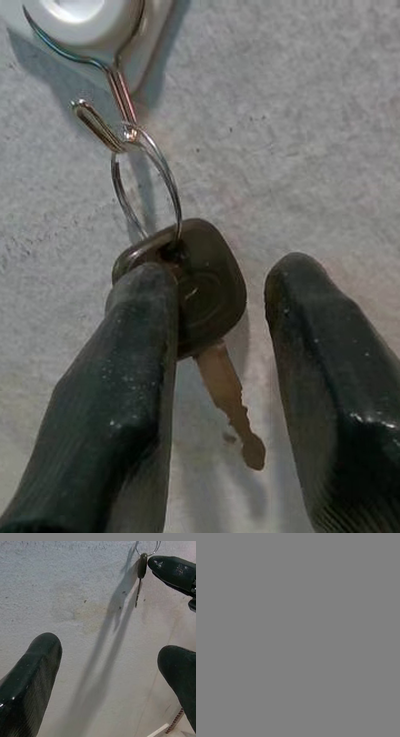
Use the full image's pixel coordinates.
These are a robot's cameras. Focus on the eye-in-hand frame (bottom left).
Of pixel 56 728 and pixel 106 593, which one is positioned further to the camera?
pixel 56 728

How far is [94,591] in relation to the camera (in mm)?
233

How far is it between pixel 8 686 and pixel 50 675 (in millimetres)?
24

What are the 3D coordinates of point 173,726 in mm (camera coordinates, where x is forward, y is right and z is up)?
(899, 419, -487)

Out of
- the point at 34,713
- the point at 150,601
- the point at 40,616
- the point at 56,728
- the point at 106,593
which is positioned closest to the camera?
the point at 34,713

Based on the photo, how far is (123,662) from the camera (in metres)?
0.36

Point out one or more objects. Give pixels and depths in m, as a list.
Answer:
- key [143,565]: 0.247 m

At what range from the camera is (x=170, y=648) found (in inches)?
3.79

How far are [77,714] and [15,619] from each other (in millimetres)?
262

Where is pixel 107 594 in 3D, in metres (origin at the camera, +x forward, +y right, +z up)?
(0.247, 0.014, 0.067)

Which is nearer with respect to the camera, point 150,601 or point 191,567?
point 191,567

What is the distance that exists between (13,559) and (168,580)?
18.5 centimetres

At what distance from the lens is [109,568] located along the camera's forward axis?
0.23m

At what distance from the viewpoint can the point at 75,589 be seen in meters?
0.22

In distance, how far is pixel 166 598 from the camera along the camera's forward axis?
0.32 meters

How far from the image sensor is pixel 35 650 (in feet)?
0.25

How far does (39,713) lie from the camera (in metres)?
0.07

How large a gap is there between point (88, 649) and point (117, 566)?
139mm
